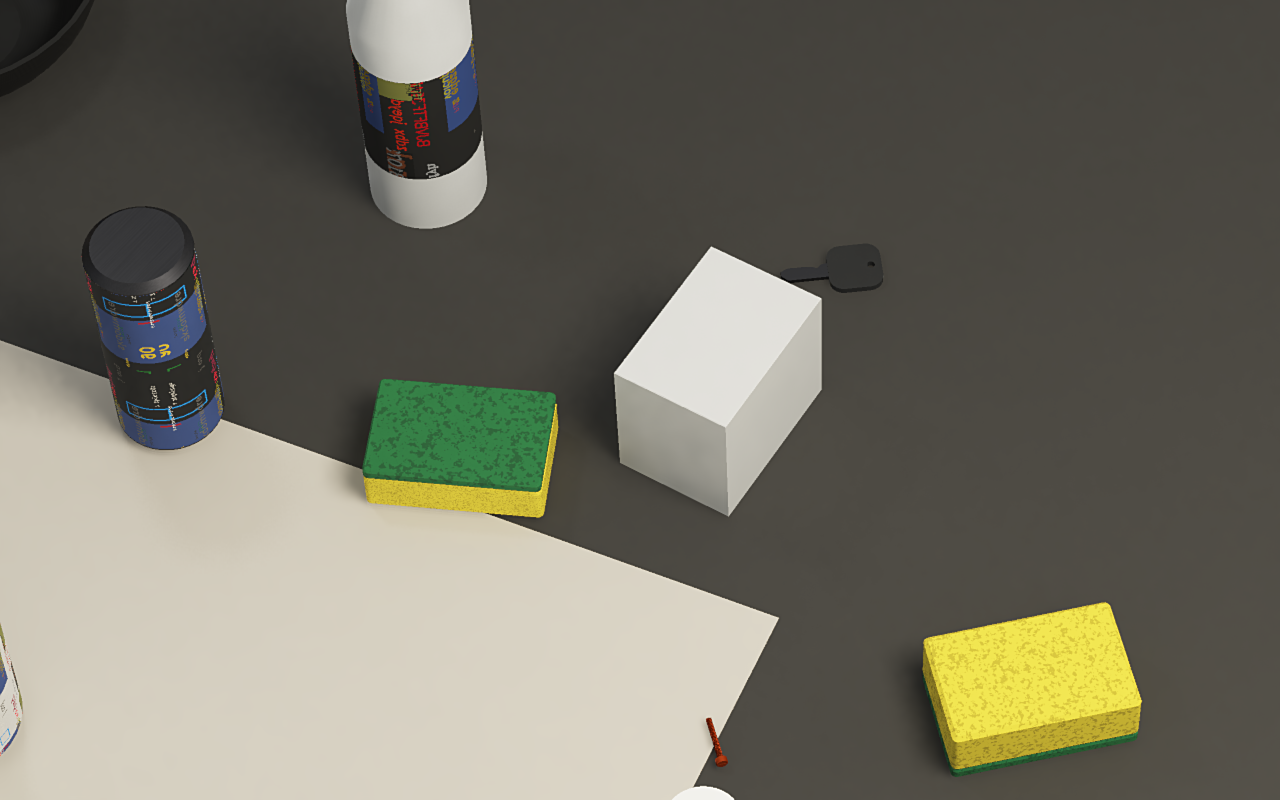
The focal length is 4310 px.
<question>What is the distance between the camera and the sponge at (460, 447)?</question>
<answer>It's about 6.8 ft away.</answer>
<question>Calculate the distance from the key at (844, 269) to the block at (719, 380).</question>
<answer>approx 0.5 ft</answer>
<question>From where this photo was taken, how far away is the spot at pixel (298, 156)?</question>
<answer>7.3 ft.</answer>
